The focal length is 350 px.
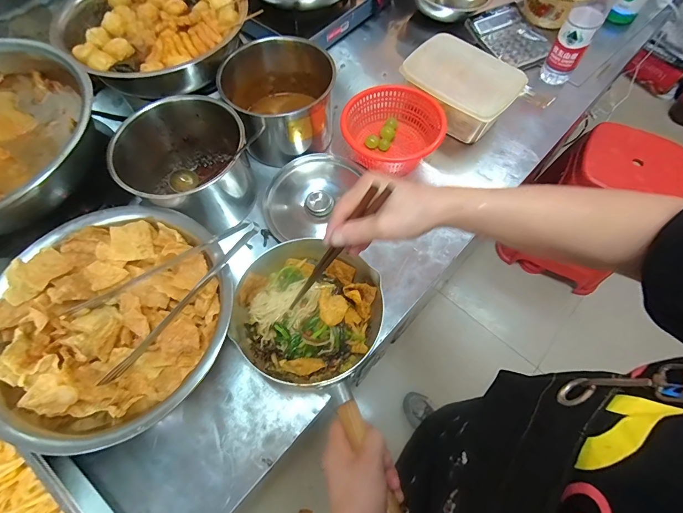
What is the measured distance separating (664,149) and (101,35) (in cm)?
142.5

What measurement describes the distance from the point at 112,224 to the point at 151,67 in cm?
25.9

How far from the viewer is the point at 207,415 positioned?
47.4 cm

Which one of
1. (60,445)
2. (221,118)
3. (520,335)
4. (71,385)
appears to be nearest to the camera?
(60,445)

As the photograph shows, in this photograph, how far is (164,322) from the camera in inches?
18.83

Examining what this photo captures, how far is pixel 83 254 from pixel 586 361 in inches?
56.80

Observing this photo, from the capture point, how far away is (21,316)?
1.479 ft

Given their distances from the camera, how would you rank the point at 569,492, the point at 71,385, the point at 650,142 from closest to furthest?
the point at 569,492, the point at 71,385, the point at 650,142

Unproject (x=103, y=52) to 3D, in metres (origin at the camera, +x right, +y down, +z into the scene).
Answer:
(-0.379, -0.325, 0.554)

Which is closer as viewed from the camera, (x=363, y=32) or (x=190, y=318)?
(x=190, y=318)

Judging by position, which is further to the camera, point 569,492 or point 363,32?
point 363,32

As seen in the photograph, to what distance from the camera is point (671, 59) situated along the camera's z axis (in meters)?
1.68

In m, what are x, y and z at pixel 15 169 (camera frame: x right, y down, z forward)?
(-0.461, -0.123, 0.492)

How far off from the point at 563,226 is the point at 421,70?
1.486ft

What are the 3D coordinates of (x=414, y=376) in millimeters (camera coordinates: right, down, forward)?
(290, 473, 1371)

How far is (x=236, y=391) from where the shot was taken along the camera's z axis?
1.593 feet

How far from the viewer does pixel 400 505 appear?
349mm

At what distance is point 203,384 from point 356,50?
29.74 inches

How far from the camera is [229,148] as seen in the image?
2.051 feet

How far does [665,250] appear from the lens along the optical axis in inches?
11.12

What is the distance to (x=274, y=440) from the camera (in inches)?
17.98

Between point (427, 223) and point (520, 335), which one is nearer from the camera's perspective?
point (427, 223)

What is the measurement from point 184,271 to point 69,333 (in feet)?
0.56
